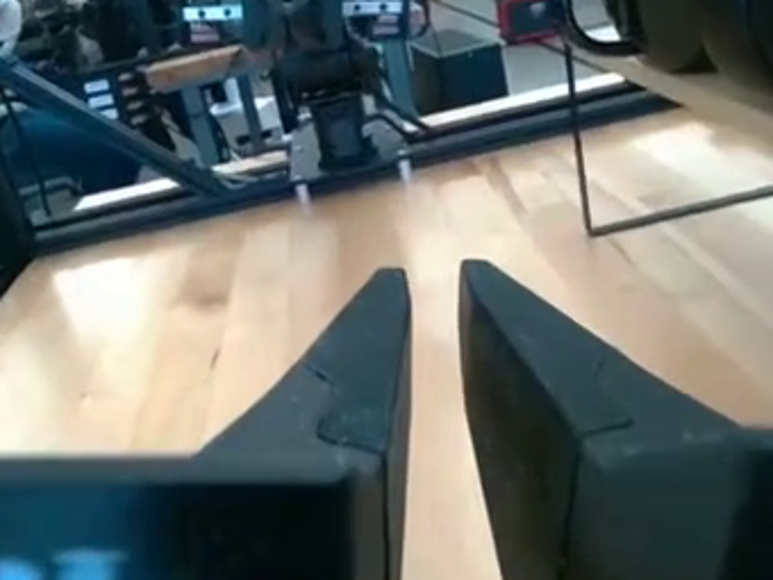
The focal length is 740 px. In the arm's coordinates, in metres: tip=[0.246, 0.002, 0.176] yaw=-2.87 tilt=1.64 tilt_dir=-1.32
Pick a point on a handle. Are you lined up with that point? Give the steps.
Handle: pixel (630, 48)
Spot straight below the gripper: below the image
Offset right in the image ≈ 0.141 m
Offset up in the image ≈ 0.314 m
Image right, in the arm's axes = (cos(yaw), sin(yaw)) = (cos(-2.87), sin(-2.87)) = (-0.963, -0.268)
Image up, in the arm's axes = (-sin(yaw), cos(yaw)) = (0.268, -0.963)
Move = offset right × image right + offset up × image up = 0.141 × (-0.963, -0.268) + 0.314 × (0.268, -0.963) = (-0.052, -0.340) m
Goal = tip + move = (0.246, 0.002) + (-0.052, -0.340) = (0.194, -0.338) m
Length of the move = √((-0.052)² + (-0.340)²) = 0.344 m
Lined up (within 0.02 m)? 0.344 ≥ 0.02, so no
